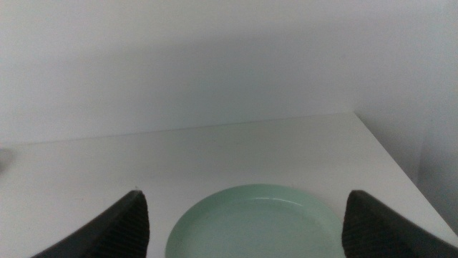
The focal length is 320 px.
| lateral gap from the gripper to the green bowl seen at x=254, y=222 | right 24 mm |
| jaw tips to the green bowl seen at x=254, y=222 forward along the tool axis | 219 mm |
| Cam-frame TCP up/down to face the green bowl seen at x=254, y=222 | down |
